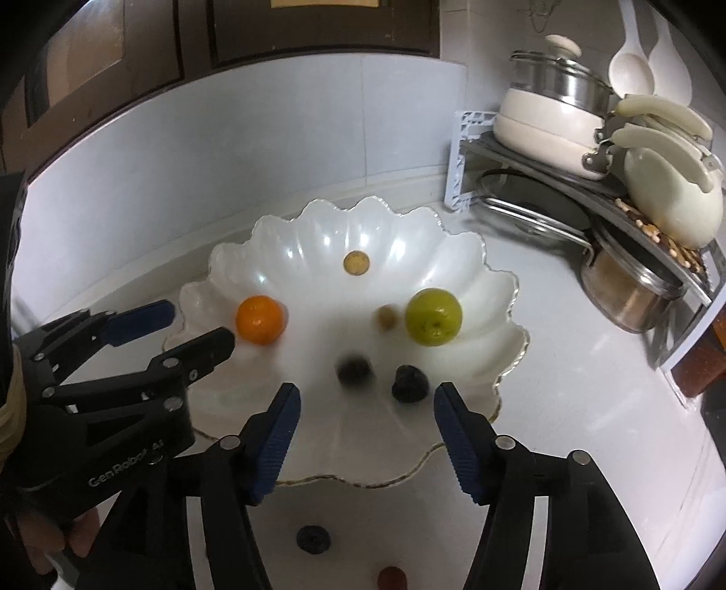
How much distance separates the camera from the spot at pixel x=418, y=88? Close to 296 millimetres.
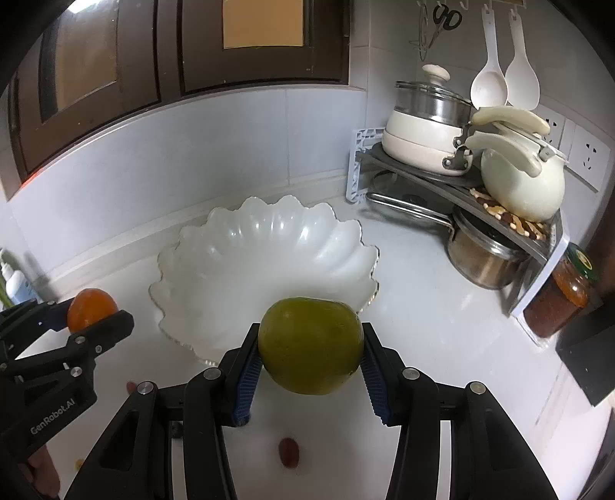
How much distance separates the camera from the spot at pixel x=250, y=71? Close to 325 millimetres.
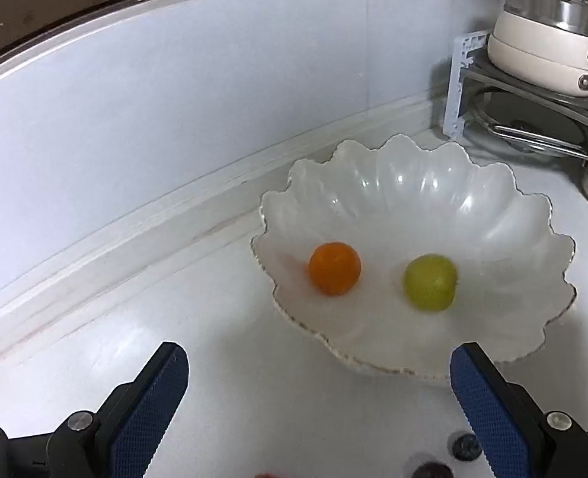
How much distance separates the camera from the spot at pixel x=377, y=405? Close to 248 millimetres.
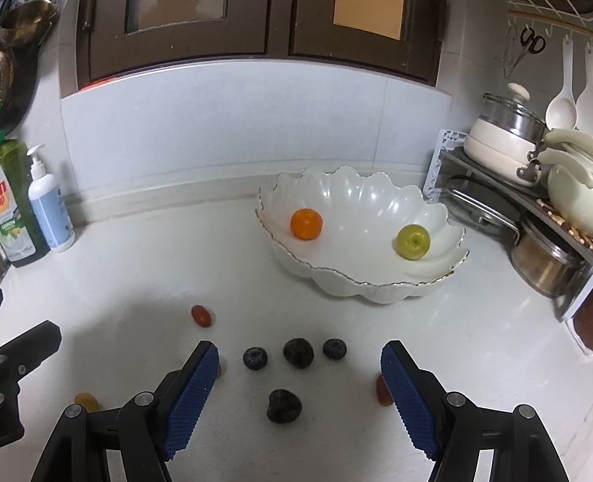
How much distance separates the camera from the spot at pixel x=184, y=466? Close to 141 millimetres.
